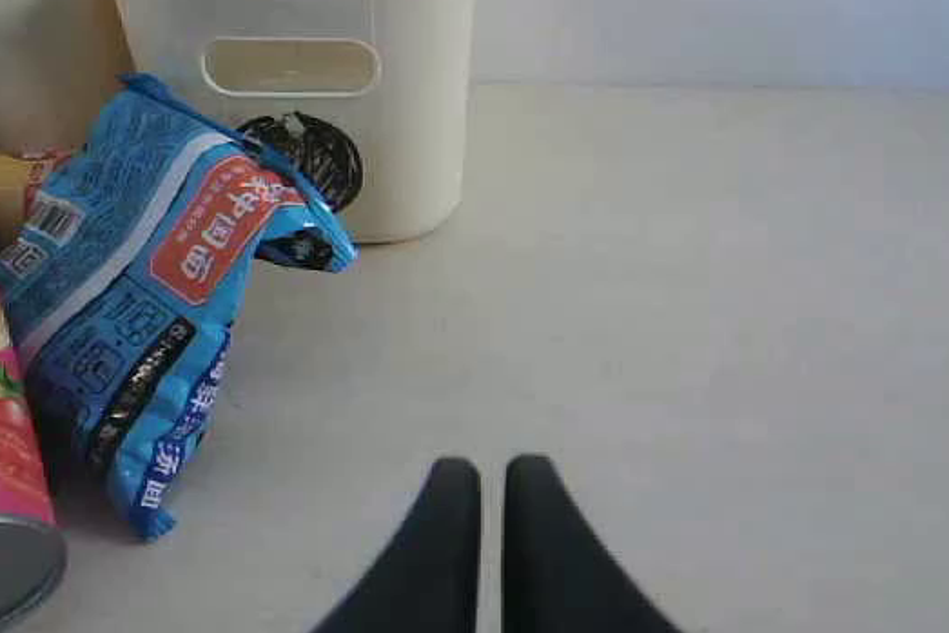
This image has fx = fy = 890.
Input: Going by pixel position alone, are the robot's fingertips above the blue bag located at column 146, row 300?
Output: No
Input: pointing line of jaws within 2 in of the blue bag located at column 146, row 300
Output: No
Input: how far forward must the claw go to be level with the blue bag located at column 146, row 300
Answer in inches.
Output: Around 8.2 in
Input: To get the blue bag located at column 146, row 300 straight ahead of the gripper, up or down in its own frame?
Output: Down
